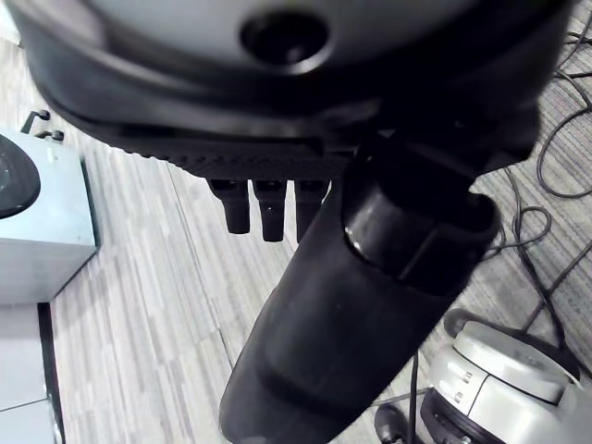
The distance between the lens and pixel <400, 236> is 0.089m.
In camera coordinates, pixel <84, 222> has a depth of 1.171m.
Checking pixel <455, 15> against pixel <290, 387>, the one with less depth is pixel <455, 15>.
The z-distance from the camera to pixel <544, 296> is 0.477m.
